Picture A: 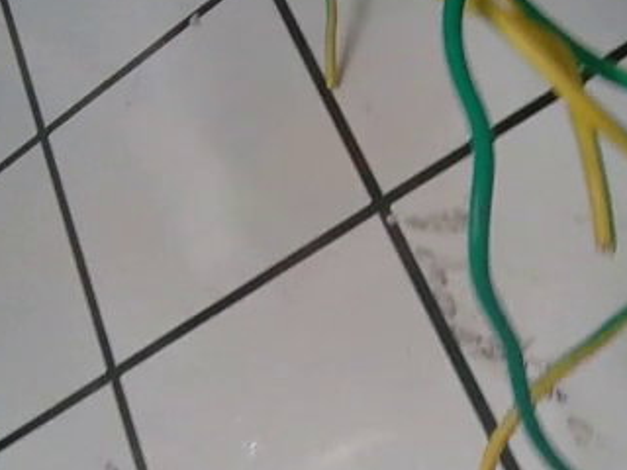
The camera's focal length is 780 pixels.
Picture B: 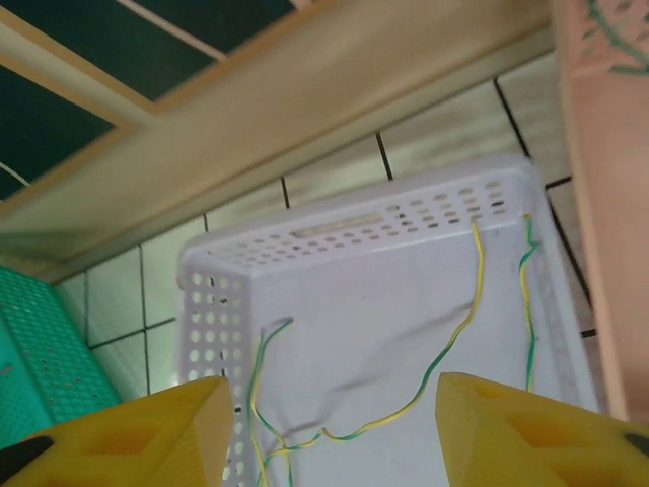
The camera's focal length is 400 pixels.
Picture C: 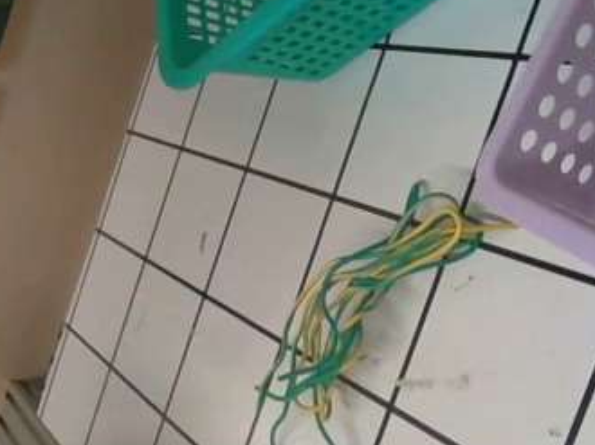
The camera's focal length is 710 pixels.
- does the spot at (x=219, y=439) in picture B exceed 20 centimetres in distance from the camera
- No
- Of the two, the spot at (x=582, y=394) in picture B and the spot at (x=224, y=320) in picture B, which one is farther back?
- The spot at (x=224, y=320) in picture B
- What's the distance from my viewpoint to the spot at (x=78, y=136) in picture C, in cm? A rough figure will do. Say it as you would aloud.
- Seventy-four centimetres
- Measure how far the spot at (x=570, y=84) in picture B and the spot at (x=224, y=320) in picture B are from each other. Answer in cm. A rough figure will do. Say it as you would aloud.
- Twenty-nine centimetres
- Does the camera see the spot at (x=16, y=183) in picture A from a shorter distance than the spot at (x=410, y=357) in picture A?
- No
